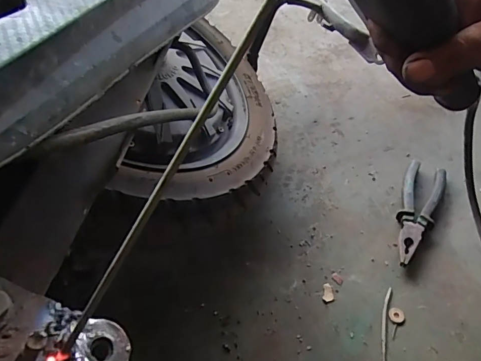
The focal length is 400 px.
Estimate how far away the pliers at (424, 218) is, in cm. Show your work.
Opposite edges: (437, 169), (405, 265)
Actual size across the line of sight ≈ 14.2 cm
Apparent size = √((437 - 405)² + (265 - 169)²) = 101 px
Depth = focal length × actual size / apparent size = 400 × 14.2 / 101 = 56.2 cm
